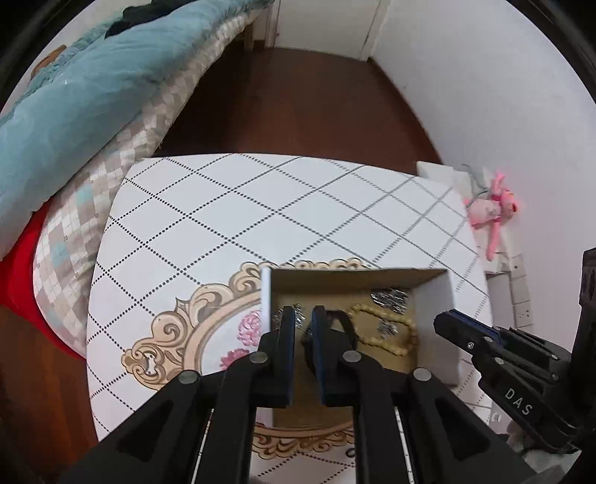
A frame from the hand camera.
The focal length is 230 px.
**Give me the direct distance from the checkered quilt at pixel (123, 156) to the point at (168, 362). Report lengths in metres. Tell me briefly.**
My estimate is 0.309 m.

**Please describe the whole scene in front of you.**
I see a white table with a dotted diamond pattern and an ornate gold and pink floral design, and on it is an open box holding a yellowish beaded string, silvery metal items and something black. To the left is a bed or cushion with a blue cover, a checkered fabric and some red cloth, and to the right a pink toy-like object sits near a white wall. The floor is dark reddish brown, a pale door is at the back, and black gripper parts fill the lower part of the view.

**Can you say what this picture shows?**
It shows my black gripper over a patterned table, where an open box holds a beaded string and some silvery chain-like items, with bedding and a dark wooden floor beyond.

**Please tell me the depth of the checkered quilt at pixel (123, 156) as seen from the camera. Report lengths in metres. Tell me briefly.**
That's 0.256 m.

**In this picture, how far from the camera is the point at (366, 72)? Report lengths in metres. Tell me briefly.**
Its depth is about 1.396 m.

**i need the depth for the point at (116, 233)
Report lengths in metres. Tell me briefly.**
Depth: 0.215 m.

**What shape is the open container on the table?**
It is a rectangular box with an open top.

